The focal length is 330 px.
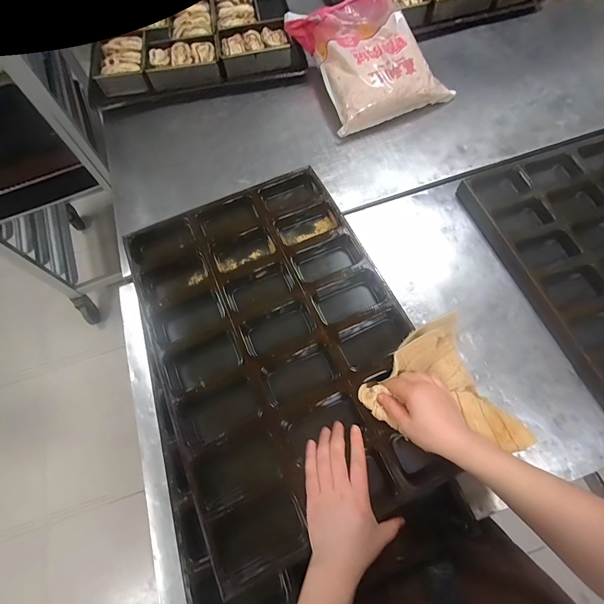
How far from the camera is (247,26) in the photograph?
89.9cm

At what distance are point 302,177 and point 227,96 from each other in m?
0.43

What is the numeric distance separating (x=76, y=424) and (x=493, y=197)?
1865 mm

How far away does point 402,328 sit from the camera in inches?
20.73

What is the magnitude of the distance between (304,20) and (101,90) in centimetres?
55.0

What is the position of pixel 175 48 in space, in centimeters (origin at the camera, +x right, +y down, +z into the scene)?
(-33.5, -67.3, 86.9)

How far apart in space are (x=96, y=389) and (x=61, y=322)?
37.8 cm

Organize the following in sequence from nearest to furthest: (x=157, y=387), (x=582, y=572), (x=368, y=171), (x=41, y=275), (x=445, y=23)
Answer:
(x=582, y=572)
(x=157, y=387)
(x=368, y=171)
(x=445, y=23)
(x=41, y=275)

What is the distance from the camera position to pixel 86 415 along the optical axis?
1.56m

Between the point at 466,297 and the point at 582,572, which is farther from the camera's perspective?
the point at 466,297

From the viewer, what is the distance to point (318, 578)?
0.36m

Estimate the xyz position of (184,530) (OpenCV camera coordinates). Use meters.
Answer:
(-0.167, 0.327, 0.468)

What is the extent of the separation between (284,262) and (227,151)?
391mm

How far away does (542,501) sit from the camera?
331 mm

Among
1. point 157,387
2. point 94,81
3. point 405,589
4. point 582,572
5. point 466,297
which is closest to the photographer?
point 582,572

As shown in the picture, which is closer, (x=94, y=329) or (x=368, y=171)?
(x=368, y=171)

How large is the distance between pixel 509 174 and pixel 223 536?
85.3 centimetres

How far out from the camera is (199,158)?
0.79 meters

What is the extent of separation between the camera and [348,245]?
1.968 feet

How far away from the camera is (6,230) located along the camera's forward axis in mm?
1108

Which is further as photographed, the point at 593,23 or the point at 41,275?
the point at 41,275

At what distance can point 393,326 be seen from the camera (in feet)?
1.75

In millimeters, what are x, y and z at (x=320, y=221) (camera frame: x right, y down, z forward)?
(37, -160, 647)
